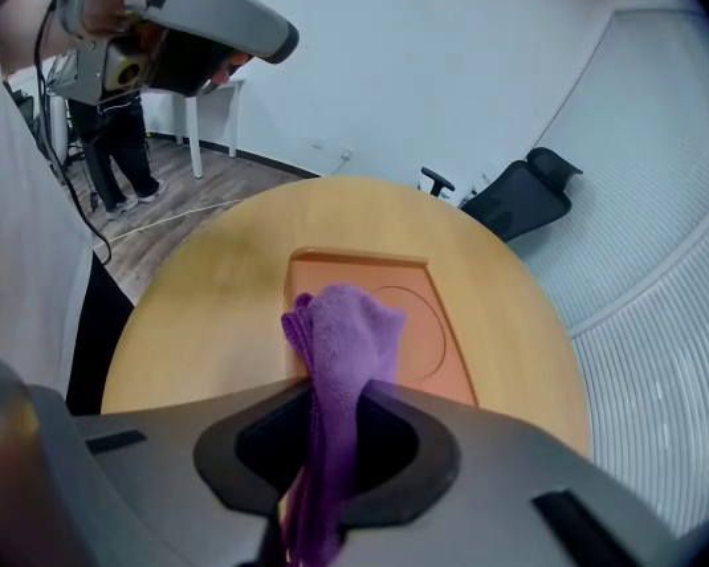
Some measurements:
Tell me the distance between the camera and the orange box at column 443, row 351. In inches, please. No need to be exact.

About 7 inches.

I'm trying to tell which is farther from the camera, the purple cloth at column 346, row 339 or the spot at column 378, row 224.

The spot at column 378, row 224.

From where this photo was taken, how far away is the spot at column 268, row 191? In inches, please. No need to be exact.

About 12 inches.

closest to cam between the spot at column 196, row 326 and the spot at column 219, row 223?

The spot at column 196, row 326.

Estimate the distance that separates the spot at column 378, row 224 and the spot at column 196, row 326. In inches, please. No need to be exact.

About 13 inches.

Of the spot at column 440, row 311 and the spot at column 320, row 220, is the latter farther from the camera?

Yes.

Say whether the spot at column 176, row 286 is located less than 4 inches from the camera that shot this.

No.

